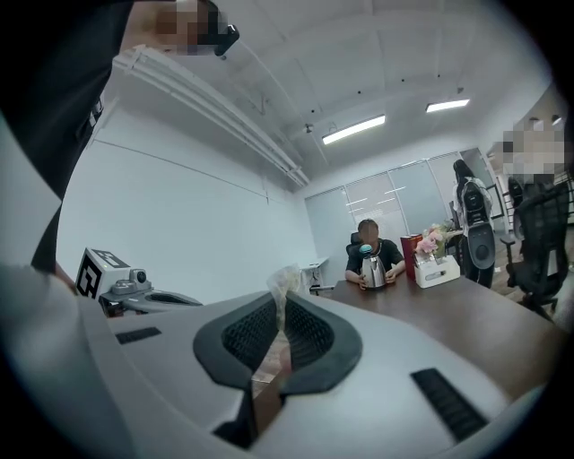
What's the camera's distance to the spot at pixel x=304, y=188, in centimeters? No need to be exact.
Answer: about 363 centimeters
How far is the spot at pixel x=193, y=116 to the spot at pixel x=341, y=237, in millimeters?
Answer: about 3646 millimeters
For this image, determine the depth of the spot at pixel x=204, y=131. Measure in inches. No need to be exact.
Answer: about 61 inches
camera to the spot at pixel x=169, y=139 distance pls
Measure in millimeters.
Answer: about 1093 millimeters
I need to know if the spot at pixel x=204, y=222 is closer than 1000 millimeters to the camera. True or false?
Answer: false
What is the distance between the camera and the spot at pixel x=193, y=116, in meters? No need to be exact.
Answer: about 1.40 meters
